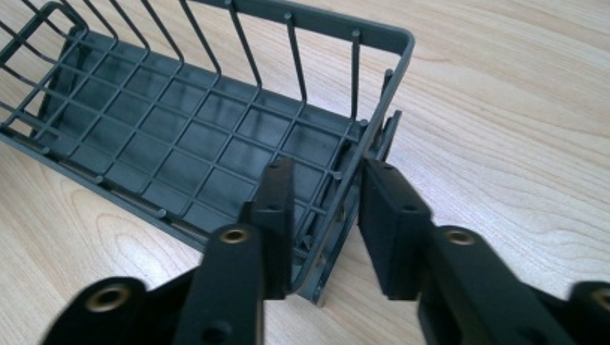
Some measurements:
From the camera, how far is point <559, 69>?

The scene depth at point <559, 69> is 21.0 centimeters.

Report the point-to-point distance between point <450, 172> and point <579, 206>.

The segment joining point <450, 172> and point <579, 206> has a length of 6.7 centimeters.

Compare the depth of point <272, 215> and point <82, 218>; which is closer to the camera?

Weighing point <272, 215> against point <82, 218> for camera distance, the nearer is point <272, 215>.

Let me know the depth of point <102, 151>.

The depth of point <102, 151> is 20.5 centimeters.

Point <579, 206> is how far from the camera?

Measured from the camera, point <579, 206> is 17.6 centimeters away.

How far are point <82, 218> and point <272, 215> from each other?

The actual distance between point <82, 218> and point <272, 215> is close to 19.7 centimeters.

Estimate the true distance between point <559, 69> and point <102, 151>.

Measured in 3D, the distance from point <559, 69> to point <102, 151> is 29.8 centimeters.

